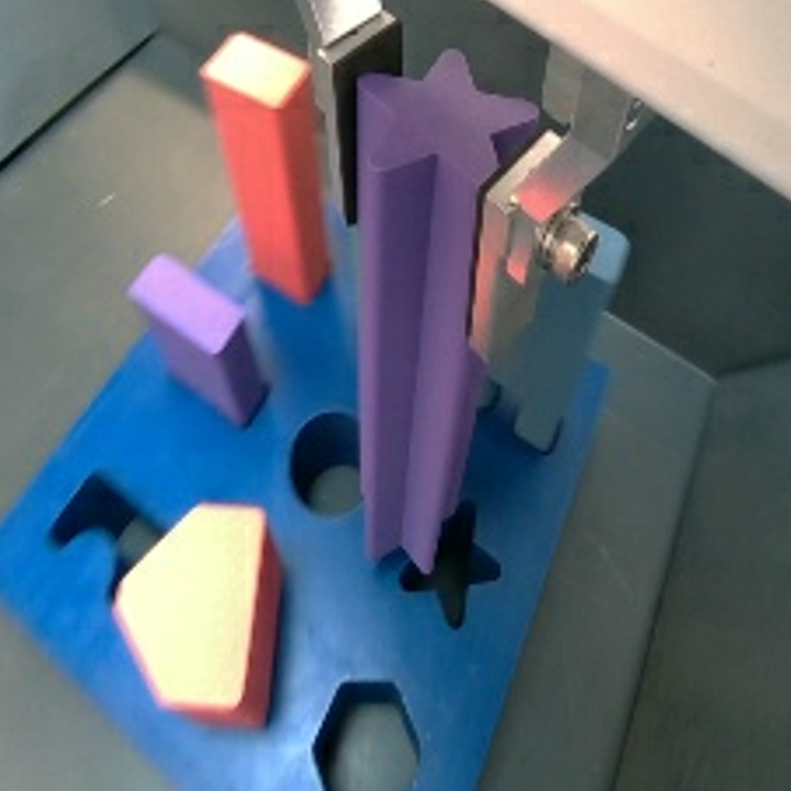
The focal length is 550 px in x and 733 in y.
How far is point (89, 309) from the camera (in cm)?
36.8
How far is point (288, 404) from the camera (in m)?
0.28
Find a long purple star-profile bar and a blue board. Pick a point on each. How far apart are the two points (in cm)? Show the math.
Long purple star-profile bar: pixel (428, 152), depth ≈ 11.9 cm
Blue board: pixel (344, 617), depth ≈ 24.0 cm
Gap in the image plane ≈ 12.3 cm
Depth gap = 24.0 - 11.9 = 12.1 cm
Total distance = √(gap in the image plane² + depth gap²) = √(12.3² + 12.1²) = 17.3 cm
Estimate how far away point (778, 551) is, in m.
0.26
